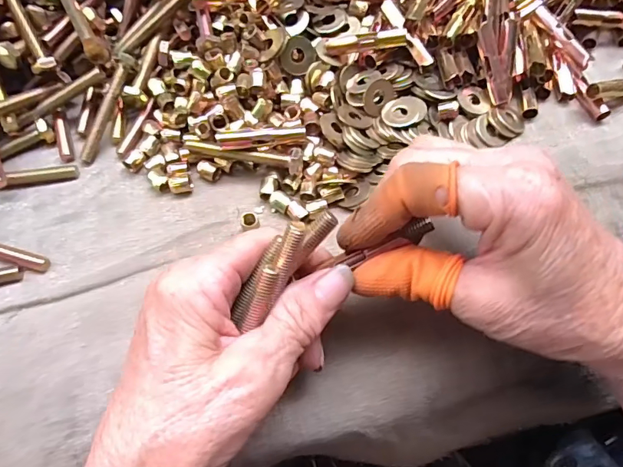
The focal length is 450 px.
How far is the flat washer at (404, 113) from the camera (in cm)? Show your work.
Edges: (381, 119), (426, 103)
Actual span ≈ 2.8 cm
Span in pixels = sqrt((426 - 381)^2 + (119 - 103)^2) = 48 px
Distance = focal length * actual span / span in pixels = 450 * 2.8 / 48 = 26.2 cm
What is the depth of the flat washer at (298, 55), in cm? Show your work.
Edges: (310, 40), (284, 71)
Actual span ≈ 2.3 cm
Span in pixels = sqrt((310 - 284)^2 + (71 - 40)^2) = 40 px
Distance = focal length * actual span / span in pixels = 450 * 2.3 / 40 = 25.9 cm
